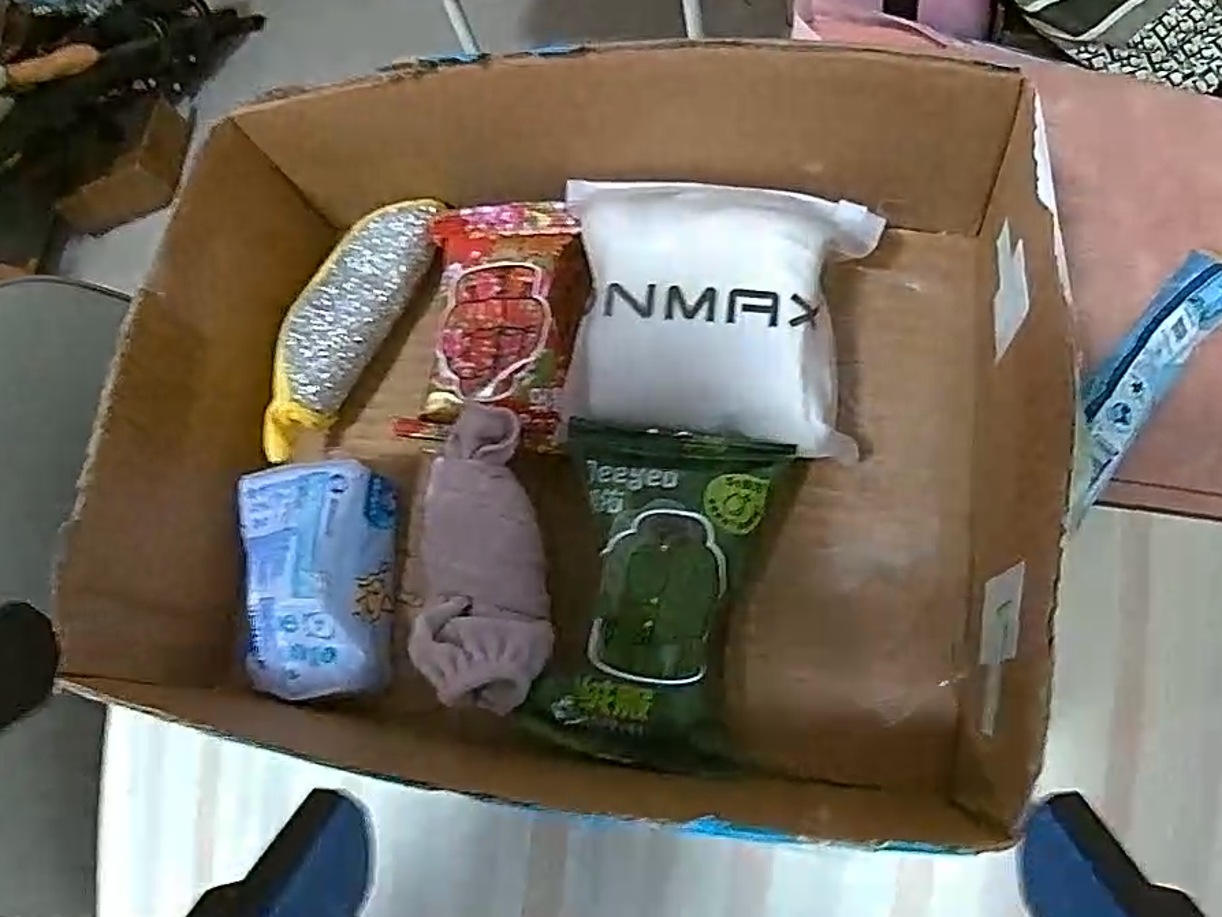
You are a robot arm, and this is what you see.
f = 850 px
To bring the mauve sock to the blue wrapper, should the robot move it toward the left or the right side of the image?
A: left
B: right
B

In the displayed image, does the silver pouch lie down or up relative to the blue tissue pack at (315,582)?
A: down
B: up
B

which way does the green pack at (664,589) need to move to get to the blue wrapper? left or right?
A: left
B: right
B

